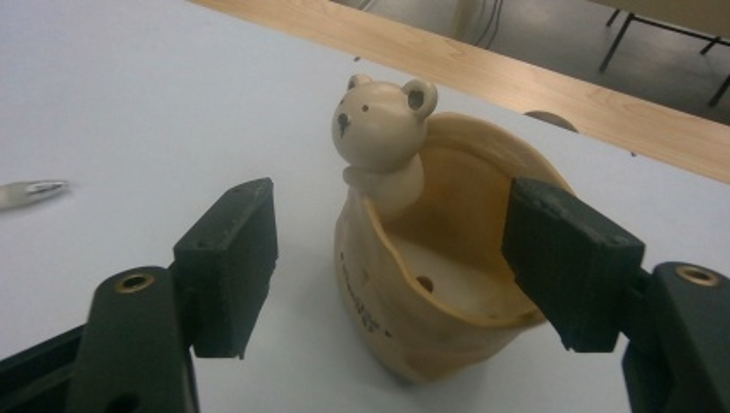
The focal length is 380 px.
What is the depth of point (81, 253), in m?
0.17
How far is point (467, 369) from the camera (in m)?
0.16
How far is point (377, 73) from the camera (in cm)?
27.2
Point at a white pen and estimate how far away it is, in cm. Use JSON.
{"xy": [21, 193], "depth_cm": 18.0}
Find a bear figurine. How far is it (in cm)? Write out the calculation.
Pixel: (384, 110)
Opposite edges: (370, 198), (389, 82)
Apparent size = sqrt((389 - 370)**2 + (198 - 82)**2) = 118 px
True size ~ 3.0 cm
Depth = focal length * true size / apparent size = 380 * 3.0 / 118 = 9.7 cm
